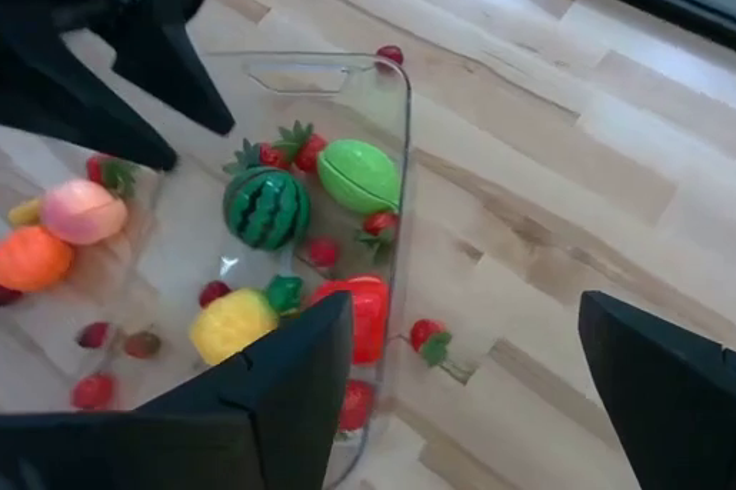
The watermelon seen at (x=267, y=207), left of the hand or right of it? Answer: That's left.
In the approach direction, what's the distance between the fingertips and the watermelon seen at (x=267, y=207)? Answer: 213 mm ahead.
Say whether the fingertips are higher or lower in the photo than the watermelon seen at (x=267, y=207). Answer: In the photo, the fingertips appear lower than the watermelon seen at (x=267, y=207).
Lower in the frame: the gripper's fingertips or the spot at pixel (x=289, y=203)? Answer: In the frame, the gripper's fingertips appear lower than the spot at pixel (x=289, y=203).
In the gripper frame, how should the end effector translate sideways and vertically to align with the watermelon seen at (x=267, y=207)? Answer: It's 129 mm left and 44 mm down.
